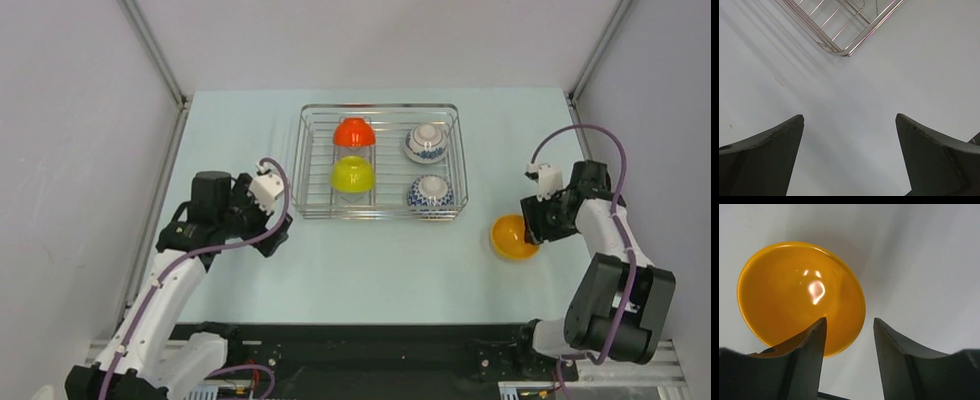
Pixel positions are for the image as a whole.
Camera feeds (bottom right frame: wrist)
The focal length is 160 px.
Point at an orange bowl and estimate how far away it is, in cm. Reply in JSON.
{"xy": [796, 294], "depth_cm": 18.5}
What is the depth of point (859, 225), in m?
0.165
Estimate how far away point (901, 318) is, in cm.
20.7
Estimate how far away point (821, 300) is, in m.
0.191
